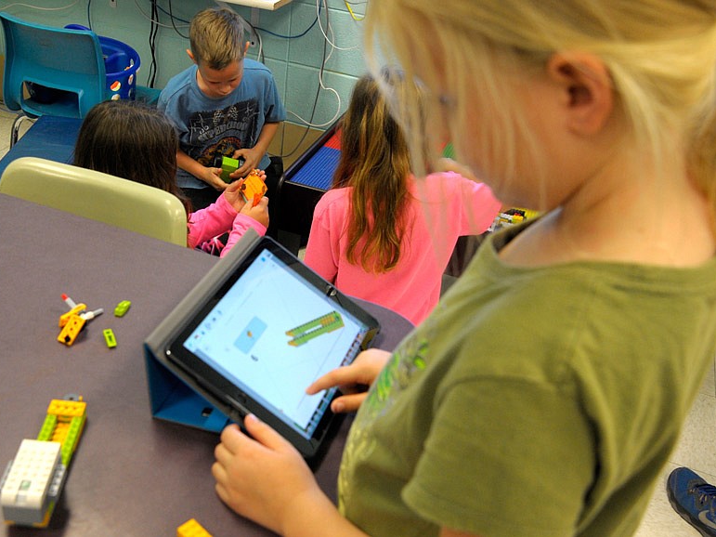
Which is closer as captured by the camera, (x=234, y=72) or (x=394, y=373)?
(x=394, y=373)

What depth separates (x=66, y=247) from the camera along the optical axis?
893mm

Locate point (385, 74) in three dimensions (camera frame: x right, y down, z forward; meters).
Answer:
(0.02, -0.16, 0.51)

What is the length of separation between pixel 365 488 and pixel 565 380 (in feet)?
0.84

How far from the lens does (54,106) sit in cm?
231

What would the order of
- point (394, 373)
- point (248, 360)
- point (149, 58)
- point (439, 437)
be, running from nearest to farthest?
point (439, 437) → point (394, 373) → point (248, 360) → point (149, 58)

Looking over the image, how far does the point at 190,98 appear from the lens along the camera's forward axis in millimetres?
2183

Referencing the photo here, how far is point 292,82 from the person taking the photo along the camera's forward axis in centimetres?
296

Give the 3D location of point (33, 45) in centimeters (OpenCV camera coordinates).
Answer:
(-111, -76, 213)

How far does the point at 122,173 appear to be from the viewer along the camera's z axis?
1525 mm

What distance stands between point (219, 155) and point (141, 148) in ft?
2.71

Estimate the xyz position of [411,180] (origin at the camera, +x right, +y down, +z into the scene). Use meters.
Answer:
(0.11, -0.18, 1.28)

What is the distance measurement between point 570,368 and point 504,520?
11cm

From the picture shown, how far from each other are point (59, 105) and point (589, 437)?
2432mm

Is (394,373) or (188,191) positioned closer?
(394,373)

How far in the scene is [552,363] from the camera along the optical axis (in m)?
0.35

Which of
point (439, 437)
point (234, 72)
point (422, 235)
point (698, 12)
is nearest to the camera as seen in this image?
point (698, 12)

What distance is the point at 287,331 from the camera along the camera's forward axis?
2.35 ft

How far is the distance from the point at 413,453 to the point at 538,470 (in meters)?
0.12

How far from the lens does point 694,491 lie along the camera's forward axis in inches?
66.2

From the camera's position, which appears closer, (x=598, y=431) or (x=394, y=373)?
(x=598, y=431)

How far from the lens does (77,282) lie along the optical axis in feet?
2.74

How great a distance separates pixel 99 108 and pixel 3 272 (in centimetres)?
84
